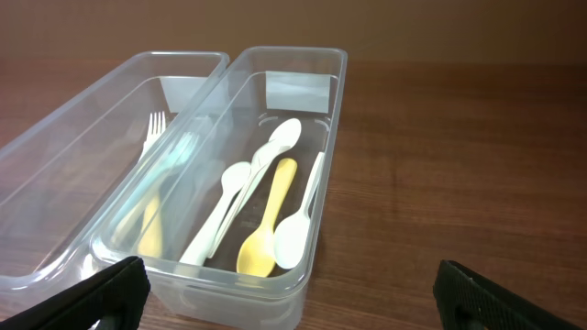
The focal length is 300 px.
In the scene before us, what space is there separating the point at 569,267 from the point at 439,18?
427 millimetres

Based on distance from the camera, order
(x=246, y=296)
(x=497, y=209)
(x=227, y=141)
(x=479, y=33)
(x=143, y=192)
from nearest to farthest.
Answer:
(x=246, y=296), (x=143, y=192), (x=497, y=209), (x=227, y=141), (x=479, y=33)

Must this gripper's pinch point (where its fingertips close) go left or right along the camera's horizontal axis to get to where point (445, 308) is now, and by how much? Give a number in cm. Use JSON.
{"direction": "right", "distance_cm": 4.7}

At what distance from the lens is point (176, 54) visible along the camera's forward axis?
1.286ft

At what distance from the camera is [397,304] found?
0.235 m

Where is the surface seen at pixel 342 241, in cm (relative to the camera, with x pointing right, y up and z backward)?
(4.9, -7.4, -28.1)

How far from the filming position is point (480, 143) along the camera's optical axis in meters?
0.384

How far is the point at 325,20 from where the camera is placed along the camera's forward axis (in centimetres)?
53.7

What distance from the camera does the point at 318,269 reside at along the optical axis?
263 millimetres

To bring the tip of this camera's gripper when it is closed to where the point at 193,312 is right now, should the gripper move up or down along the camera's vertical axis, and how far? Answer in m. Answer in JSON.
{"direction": "down", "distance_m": 0.079}

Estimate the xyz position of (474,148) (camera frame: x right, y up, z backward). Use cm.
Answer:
(23.4, 1.9, -37.7)

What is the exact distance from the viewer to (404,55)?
1.852ft

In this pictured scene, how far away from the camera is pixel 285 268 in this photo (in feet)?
0.810

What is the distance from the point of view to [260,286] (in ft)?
0.521

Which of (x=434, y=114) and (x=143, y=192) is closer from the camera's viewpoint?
(x=143, y=192)

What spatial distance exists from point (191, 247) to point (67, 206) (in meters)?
0.167

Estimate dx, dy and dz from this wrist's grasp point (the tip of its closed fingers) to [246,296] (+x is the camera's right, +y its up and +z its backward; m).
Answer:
(-0.024, -0.037, -0.066)

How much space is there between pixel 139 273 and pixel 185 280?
0.260ft

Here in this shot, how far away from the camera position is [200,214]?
0.311 meters

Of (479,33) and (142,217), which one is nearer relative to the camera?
(142,217)

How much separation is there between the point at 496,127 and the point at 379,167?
7.64 inches

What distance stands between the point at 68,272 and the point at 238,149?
0.241m

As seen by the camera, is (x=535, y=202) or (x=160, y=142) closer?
(x=160, y=142)

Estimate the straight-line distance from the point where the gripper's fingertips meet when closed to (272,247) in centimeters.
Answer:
17.1

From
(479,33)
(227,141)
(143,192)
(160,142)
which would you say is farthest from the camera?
(479,33)

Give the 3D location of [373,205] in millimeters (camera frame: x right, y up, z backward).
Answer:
(87, -44, -313)

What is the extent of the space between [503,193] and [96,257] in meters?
0.373
